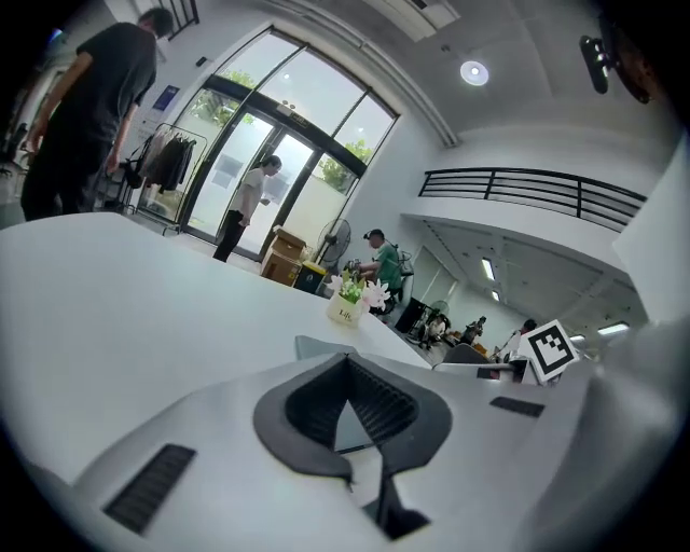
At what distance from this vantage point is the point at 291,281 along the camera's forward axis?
2358mm

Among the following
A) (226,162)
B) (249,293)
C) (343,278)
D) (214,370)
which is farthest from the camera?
(226,162)

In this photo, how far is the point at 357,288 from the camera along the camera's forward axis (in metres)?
0.477

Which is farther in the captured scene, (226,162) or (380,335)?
(226,162)

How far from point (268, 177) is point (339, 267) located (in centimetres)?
212.5

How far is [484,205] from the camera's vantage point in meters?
2.060

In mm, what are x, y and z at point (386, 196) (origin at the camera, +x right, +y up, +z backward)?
(858, 1658, -3187)

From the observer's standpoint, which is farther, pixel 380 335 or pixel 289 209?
pixel 289 209

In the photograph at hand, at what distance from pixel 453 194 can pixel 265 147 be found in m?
3.626

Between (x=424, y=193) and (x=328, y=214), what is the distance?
7.495ft

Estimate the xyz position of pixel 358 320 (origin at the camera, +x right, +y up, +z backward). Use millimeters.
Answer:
(43, -155, -543)

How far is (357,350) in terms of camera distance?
405 mm

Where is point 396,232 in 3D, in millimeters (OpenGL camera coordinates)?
(1160, 992, -3597)

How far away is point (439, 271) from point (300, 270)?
4774mm

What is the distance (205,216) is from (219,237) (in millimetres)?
452

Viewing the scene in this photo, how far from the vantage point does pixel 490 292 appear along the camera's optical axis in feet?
15.510

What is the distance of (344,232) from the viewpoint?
300.9cm

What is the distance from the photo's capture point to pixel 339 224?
9.853 ft

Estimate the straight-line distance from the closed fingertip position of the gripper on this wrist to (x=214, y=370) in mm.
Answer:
203

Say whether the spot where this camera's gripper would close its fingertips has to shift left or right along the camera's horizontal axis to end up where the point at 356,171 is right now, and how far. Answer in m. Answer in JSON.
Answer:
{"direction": "right", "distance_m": 0.205}

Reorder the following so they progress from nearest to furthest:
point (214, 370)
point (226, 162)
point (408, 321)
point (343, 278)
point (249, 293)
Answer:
point (214, 370)
point (249, 293)
point (343, 278)
point (226, 162)
point (408, 321)

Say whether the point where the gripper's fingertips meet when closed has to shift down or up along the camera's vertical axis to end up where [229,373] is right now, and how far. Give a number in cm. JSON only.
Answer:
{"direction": "down", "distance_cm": 8.0}

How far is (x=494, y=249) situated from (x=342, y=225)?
3.200m

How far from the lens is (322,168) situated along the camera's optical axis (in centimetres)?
277.5

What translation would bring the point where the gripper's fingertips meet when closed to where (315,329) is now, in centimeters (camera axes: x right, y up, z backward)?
(-8.7, -8.8, -30.0)

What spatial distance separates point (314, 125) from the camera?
231.1cm

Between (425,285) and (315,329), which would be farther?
(425,285)
